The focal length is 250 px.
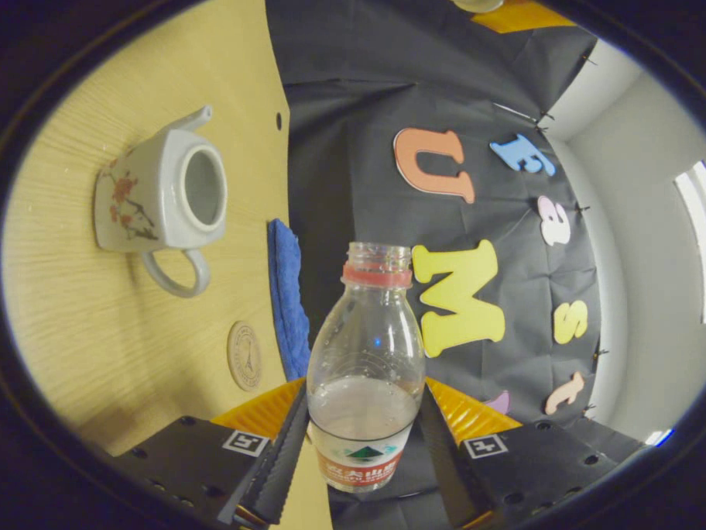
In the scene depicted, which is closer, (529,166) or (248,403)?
(248,403)

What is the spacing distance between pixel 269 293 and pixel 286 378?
16.3cm

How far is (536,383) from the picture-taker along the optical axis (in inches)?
25.42

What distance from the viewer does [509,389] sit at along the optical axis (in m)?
0.627

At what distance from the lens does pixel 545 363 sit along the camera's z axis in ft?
2.223

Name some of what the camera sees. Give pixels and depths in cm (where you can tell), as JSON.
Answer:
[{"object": "white flowered teapot", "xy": [161, 191]}, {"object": "clear water bottle", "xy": [367, 373]}, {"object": "round coaster", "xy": [245, 356], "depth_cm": 24.5}, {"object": "wooden table", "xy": [73, 327]}]

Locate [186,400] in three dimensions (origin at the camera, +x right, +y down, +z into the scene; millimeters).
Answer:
(-123, 108, 122)

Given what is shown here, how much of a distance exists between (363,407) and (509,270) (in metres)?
0.841

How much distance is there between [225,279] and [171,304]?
0.107m

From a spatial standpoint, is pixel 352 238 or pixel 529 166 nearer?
pixel 352 238

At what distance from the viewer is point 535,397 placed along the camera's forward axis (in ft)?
2.040

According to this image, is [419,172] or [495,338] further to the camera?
[419,172]

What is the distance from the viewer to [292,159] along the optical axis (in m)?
0.714

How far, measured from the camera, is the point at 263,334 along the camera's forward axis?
1.056 ft

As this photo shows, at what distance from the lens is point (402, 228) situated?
0.714 metres

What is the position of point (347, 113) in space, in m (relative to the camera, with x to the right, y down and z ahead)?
(-0.032, -0.637, 0.764)

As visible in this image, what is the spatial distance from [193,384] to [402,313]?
169 mm

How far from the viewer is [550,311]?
2.407 ft
